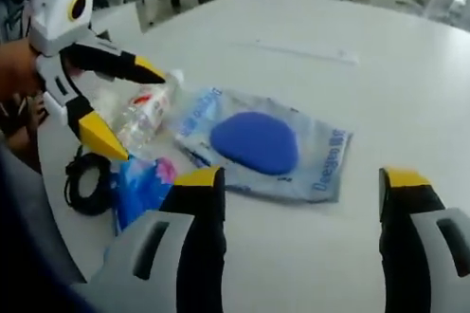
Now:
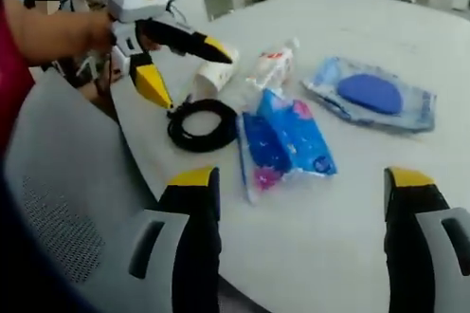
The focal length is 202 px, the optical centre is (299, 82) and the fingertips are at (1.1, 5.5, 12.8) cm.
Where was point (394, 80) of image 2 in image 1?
[292, 115]
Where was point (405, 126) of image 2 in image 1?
[294, 196]
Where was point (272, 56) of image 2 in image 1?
[138, 101]
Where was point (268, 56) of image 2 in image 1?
[135, 101]
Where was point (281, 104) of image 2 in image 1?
[142, 167]
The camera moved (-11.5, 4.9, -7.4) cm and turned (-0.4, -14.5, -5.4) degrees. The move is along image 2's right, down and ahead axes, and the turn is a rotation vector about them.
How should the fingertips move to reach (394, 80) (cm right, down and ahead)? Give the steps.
Same point in image 1: (292, 115)
Lens distortion: too large to triangulate
Estimated depth ≈ 32.5 cm
Right of the camera ≈ 16.5 cm
Down from the camera ≈ -0.4 cm
From the fingertips = (right, down, depth) - fingertips = (16.5, -0.4, 32.5) - (1.1, 5.5, 12.8) = (15.4, -5.9, 19.7) cm
Between the fingers? no
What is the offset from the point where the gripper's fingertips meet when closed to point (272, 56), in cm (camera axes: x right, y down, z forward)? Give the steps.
Same point in image 1: (138, 101)
Lens distortion: too large to triangulate
Estimated depth ≈ 33.2 cm
Right of the camera ≈ -4.6 cm
Down from the camera ≈ -4.3 cm
From the fingertips = (right, down, depth) - fingertips = (-4.6, -4.3, 33.2) - (1.1, 5.5, 12.8) = (-5.7, -9.8, 20.4) cm
Between the fingers? no
